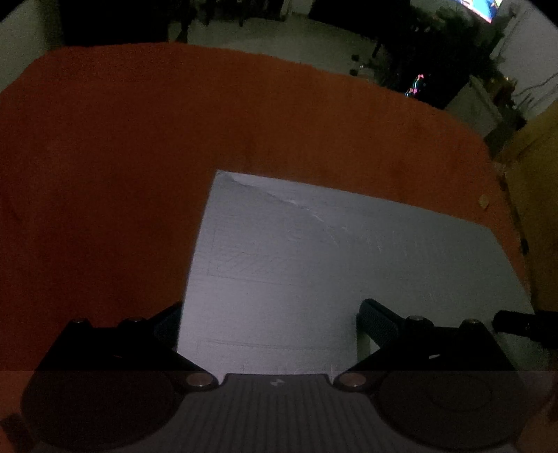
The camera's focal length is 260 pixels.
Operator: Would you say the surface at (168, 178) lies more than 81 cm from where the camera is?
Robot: No.
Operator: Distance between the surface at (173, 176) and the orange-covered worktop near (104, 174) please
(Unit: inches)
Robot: Estimated: 5.7 in.
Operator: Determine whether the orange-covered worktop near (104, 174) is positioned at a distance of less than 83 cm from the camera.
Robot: Yes.
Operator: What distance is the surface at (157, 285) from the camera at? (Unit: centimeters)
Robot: It's about 34.7 cm away.
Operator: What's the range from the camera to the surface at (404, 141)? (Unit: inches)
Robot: The surface at (404, 141) sits about 24.6 in away.
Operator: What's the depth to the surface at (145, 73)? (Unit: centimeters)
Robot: 52.7 cm or so.
